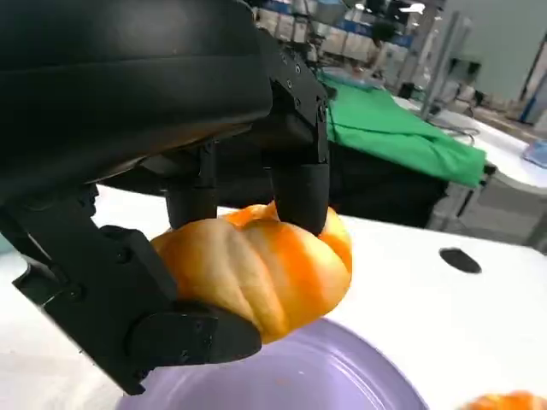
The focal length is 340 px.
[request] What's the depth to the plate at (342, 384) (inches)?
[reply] ~9.6 in.
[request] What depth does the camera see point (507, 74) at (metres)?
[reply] ~0.923 m.
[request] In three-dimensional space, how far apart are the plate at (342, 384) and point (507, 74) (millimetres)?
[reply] ~1027 mm.
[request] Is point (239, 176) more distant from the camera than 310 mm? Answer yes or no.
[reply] Yes.
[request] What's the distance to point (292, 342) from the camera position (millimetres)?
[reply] ~265 mm.
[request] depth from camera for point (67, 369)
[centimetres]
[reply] ~22.0 cm.
